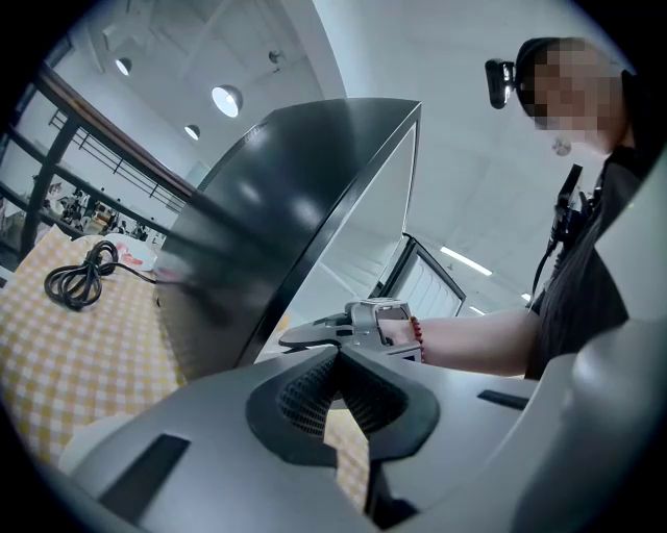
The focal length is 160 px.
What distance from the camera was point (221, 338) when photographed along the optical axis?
0.380 feet

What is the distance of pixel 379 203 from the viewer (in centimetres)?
38.2

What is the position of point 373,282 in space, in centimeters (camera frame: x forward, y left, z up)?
(49.0, -11.9, -4.2)

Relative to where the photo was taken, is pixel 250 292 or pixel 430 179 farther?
pixel 430 179

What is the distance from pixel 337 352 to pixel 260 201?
0.162 metres

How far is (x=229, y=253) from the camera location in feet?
0.463

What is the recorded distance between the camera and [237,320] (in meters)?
0.116

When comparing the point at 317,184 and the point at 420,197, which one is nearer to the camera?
the point at 317,184

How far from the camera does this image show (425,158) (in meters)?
2.183

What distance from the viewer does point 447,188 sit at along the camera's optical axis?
2.420 m

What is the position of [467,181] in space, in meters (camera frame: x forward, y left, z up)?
(2.050, -2.266, 1.523)

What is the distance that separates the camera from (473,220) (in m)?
2.561

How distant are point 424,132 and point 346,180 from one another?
2974mm

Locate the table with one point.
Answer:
[64,353]

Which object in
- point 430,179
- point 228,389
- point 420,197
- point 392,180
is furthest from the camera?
point 420,197

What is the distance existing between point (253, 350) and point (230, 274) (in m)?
0.072

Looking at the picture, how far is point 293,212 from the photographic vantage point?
0.132 meters

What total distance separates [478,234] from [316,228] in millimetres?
4177
